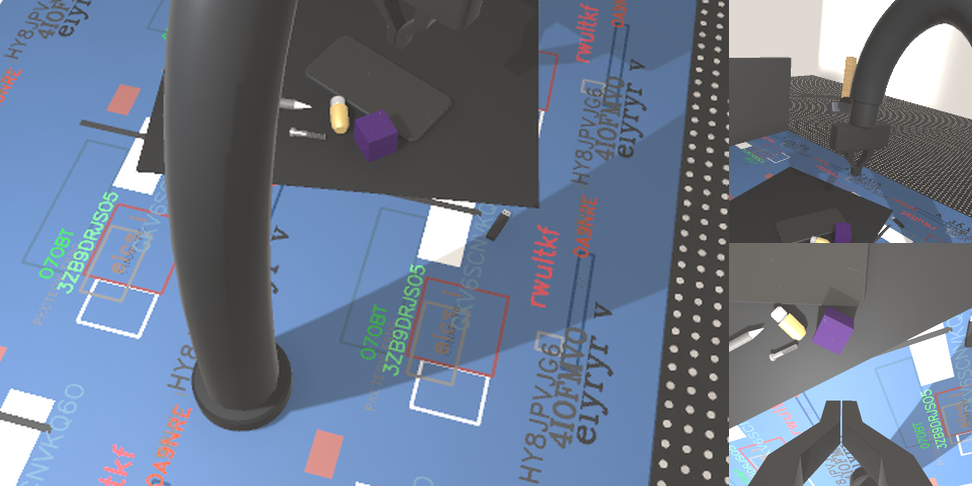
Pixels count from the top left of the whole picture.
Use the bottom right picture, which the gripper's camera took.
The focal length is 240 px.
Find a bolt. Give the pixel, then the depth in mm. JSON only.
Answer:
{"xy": [782, 352], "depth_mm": 292}

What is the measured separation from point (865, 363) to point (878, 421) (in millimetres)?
101

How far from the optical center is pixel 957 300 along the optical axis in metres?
0.265

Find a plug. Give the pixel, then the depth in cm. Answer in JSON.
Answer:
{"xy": [788, 323], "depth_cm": 26.2}

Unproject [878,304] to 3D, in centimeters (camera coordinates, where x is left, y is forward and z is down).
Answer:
(-3.2, 26.8, -6.8)

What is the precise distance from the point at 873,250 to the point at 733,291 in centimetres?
15.7

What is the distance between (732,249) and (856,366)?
0.188 meters

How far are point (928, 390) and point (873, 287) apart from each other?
160 mm

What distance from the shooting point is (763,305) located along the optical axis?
0.887ft

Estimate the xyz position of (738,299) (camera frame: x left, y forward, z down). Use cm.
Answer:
(12.5, 25.9, -7.2)

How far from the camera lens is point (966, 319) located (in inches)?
10.87

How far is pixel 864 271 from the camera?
0.243m

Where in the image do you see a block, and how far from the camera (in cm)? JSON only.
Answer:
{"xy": [833, 330], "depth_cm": 24.8}

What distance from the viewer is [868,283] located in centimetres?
25.7

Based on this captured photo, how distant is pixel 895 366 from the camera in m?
0.308

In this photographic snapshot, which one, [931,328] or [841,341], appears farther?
[931,328]

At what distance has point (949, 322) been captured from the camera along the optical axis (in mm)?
278

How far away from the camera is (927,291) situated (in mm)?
260
